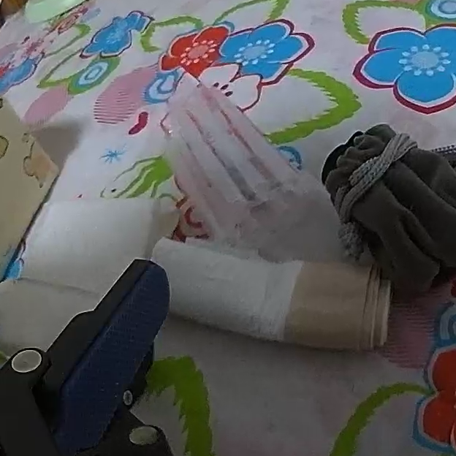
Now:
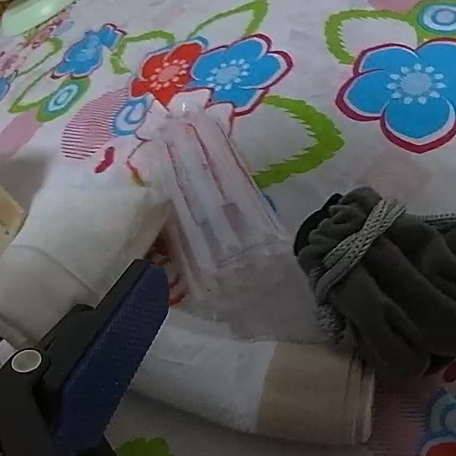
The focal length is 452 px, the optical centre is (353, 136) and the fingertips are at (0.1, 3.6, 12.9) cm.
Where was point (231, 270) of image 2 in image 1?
[260, 203]
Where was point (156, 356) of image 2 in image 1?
[188, 274]
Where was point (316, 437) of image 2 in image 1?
[338, 343]
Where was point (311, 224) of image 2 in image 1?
[338, 153]
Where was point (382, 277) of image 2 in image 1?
[399, 193]
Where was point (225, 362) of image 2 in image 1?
[254, 275]
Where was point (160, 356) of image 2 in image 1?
[193, 273]
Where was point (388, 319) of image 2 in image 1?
[404, 225]
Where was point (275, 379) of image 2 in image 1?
[301, 289]
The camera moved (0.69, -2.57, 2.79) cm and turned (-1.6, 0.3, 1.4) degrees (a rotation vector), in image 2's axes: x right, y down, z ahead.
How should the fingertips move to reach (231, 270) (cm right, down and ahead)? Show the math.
Match in image 1: (260, 203)
Lens distortion: noticeable, but triangulation still works here
Without the rotation = (260, 203) rotated by (1.6, -0.3, -1.4) degrees = (259, 192)
Disparity in y = 192 - 270 = -78 px
Pixels from centre = 192 - 136 = 56 px
Depth = (focal length * move down - pixels from centre * move ahead) / disparity = (452 * (-2.57) - 56 * 2.79) / (-78) = (-1161.64 - 156.24) / (-78) = -1317.88 / (-78) = 16.9 cm
Right of the camera: about -4.8 cm
Down from the camera: about 5.3 cm
Offset = (right, down, depth) - fingertips = (-4.8, 5.3, 16.9) - (0.1, 3.6, 12.9) = (-4.9, 1.7, 4.0) cm
Between the fingers? no
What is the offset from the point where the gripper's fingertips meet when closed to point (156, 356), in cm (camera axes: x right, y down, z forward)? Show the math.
Match in image 1: (188, 274)
Lens distortion: too large to triangulate
Estimated depth: about 13.0 cm
Right of the camera: about -6.7 cm
Down from the camera: about 7.5 cm
Offset = (right, down, depth) - fingertips = (-6.7, 7.5, 13.0) - (0.1, 3.6, 12.9) = (-6.8, 3.9, 0.1) cm
Between the fingers? no
